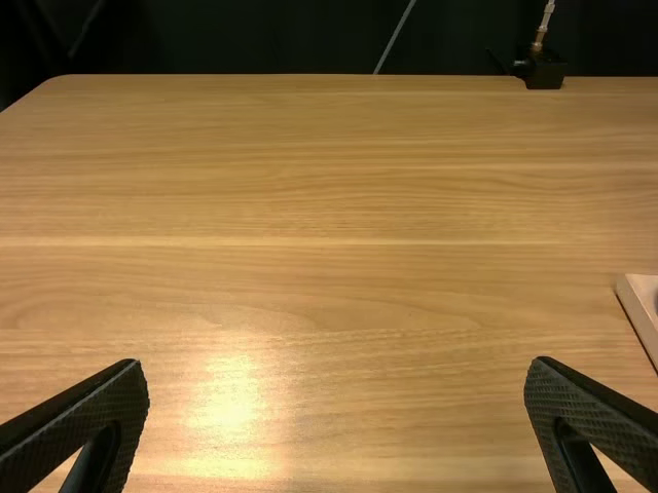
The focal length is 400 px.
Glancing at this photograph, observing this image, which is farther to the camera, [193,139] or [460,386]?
[193,139]

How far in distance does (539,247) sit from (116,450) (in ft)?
1.02

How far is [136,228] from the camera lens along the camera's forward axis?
325mm

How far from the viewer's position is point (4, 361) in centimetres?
23.6

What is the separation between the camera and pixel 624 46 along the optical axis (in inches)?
23.21

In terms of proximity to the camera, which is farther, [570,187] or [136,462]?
[570,187]

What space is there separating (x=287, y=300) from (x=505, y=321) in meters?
0.14

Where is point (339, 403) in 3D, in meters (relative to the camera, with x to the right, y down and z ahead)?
(0.004, 0.086, 0.218)

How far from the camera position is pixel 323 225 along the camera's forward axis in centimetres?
32.7

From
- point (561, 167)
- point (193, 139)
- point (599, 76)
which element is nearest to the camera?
point (561, 167)

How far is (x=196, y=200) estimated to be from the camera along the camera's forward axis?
0.35 metres

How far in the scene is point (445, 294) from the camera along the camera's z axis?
0.900 ft

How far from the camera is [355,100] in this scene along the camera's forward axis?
1.661ft

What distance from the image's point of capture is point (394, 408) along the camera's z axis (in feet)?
0.71

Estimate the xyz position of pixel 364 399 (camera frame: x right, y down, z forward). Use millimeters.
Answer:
(17, 85, 219)

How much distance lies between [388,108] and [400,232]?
9.05 inches

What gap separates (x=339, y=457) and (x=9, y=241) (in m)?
0.30

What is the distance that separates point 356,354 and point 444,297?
76 millimetres

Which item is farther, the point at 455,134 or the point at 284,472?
the point at 455,134

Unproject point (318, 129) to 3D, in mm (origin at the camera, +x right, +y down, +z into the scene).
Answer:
(-16, -128, 448)

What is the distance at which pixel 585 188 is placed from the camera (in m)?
0.37

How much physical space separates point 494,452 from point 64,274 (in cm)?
29.9

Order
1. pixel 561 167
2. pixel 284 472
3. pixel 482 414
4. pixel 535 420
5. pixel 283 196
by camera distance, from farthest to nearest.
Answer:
pixel 561 167 → pixel 283 196 → pixel 482 414 → pixel 284 472 → pixel 535 420
